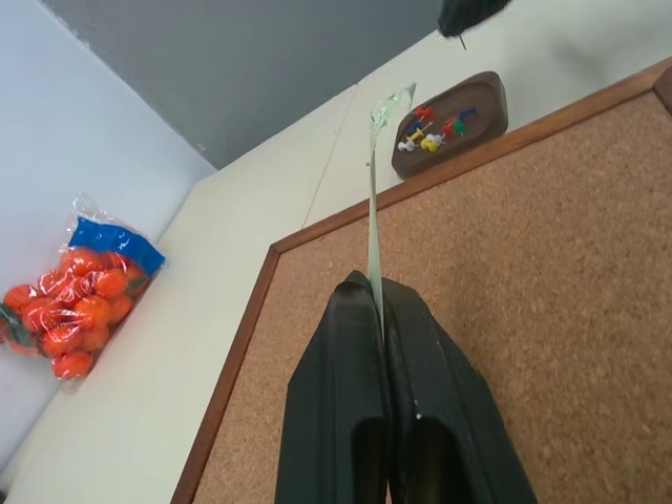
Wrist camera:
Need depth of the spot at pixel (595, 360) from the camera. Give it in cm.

14.4

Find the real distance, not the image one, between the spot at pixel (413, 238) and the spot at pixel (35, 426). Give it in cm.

51.5

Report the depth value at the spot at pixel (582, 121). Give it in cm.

22.6

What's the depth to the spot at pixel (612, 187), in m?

0.185

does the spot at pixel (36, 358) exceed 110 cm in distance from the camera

no

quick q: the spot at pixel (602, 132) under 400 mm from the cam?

yes

